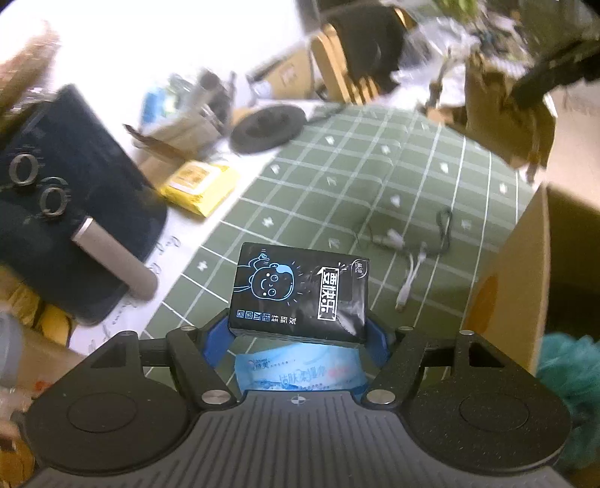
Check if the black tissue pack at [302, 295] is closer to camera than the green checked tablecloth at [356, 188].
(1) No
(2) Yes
(2)

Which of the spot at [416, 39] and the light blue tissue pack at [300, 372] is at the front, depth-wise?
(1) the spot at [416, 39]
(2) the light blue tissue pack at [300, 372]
(2)

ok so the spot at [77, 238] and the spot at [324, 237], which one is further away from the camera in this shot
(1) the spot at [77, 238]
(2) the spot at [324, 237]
(2)

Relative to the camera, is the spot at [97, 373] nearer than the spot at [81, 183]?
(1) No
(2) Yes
(2)

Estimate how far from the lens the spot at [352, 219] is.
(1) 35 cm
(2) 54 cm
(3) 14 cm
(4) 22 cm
(1)

